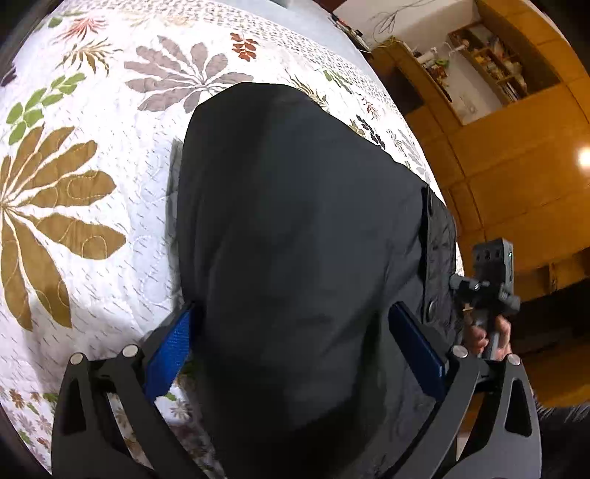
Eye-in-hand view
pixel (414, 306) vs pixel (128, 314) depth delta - 0.050 m
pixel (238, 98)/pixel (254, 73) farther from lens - pixel (254, 73)
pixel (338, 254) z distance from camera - 0.096 m
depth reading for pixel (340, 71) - 0.447 m
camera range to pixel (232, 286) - 0.088 m
